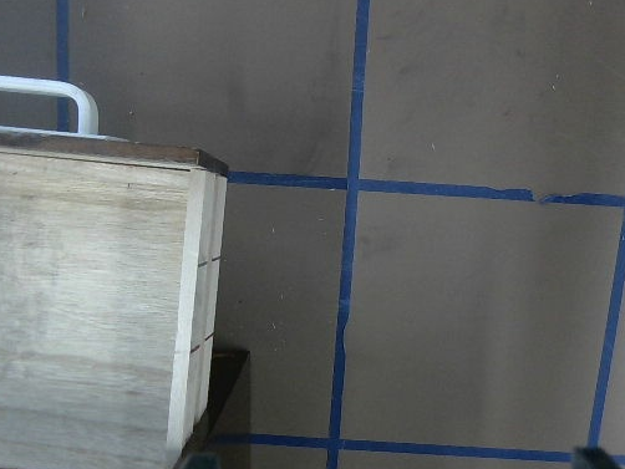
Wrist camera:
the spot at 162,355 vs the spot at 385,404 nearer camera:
the spot at 162,355
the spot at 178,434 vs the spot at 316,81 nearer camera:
the spot at 178,434
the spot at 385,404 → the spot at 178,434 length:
231 mm
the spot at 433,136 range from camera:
483 mm
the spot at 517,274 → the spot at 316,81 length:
238 mm
